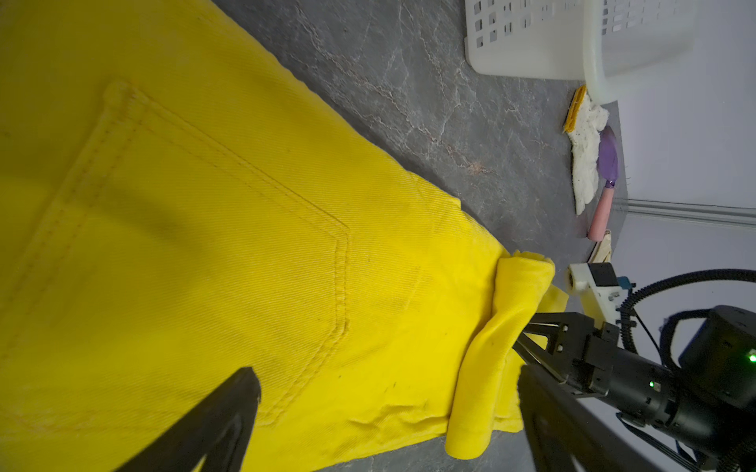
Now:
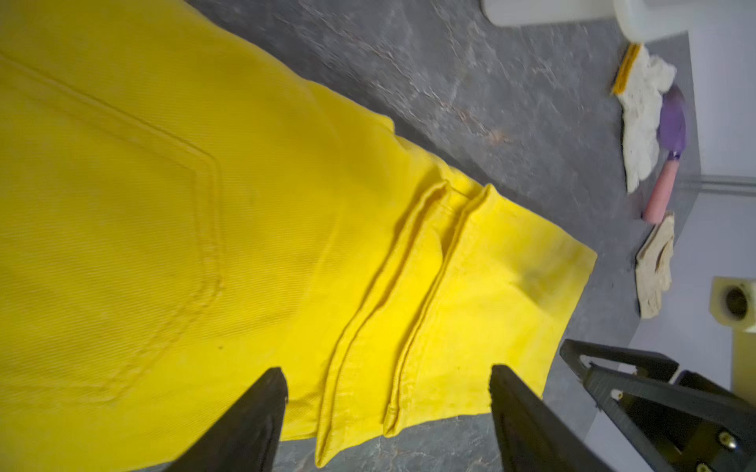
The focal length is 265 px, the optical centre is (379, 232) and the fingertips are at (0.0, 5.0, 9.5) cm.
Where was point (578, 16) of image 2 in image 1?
[550, 76]
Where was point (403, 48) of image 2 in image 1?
[401, 88]
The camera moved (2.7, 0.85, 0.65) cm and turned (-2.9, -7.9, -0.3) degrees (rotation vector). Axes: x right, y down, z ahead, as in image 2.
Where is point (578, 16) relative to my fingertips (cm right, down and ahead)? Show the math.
Same point in image 1: (550, 76)
Lens distortion: small
Corrected for the turn = (550, 76) rotated by (2.9, 7.9, 0.3) degrees = (616, 40)
Disparity in x = 616 − 578 = 38 px
Pixels from centre = 616 − 379 = 237 px
Depth = (focal length × move right − pixels from centre × move ahead) / disparity = (265 × 2.7 − 237 × 0.65) / 38 = (715.5 − 154.05) / 38 = 561.45 / 38 = 14.8 cm
Right of the camera ≈ 11.1 cm
Down from the camera ≈ -11.4 cm
From the fingertips = (right, down, depth) − fingertips = (11.1, -11.4, 14.8) − (0.0, 5.0, 9.5) = (11.1, -16.4, 5.3) cm
Would closing now pinch that exact spot? no
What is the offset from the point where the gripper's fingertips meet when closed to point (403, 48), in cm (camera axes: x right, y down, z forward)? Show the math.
Same point in image 1: (401, 88)
Lens distortion: small
Corrected for the turn = (401, 88) rotated by (2.9, 7.9, 0.3) degrees = (441, 67)
Disparity in x = 441 − 403 = 38 px
Pixels from centre = 441 − 379 = 62 px
Depth = (focal length × move right − pixels from centre × move ahead) / disparity = (265 × 2.7 − 62 × 0.65) / 38 = (715.5 − 40.3) / 38 = 675.2 / 38 = 17.8 cm
Right of the camera ≈ 1.6 cm
Down from the camera ≈ -11.6 cm
From the fingertips = (right, down, depth) − fingertips = (1.6, -11.6, 17.8) − (0.0, 5.0, 9.5) = (1.6, -16.6, 8.3) cm
Would closing now pinch that exact spot? no
